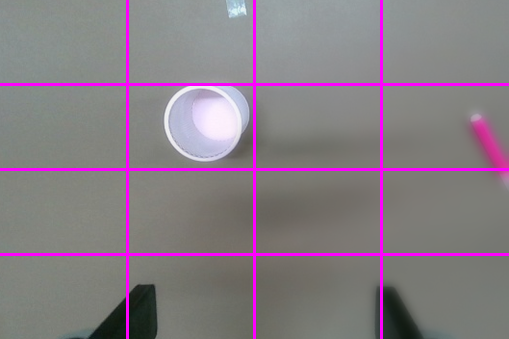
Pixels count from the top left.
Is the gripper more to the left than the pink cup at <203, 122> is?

no

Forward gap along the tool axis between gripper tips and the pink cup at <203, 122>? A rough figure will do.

approximately 14 inches

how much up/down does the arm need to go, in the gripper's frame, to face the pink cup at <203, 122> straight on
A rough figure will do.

up by 3 inches

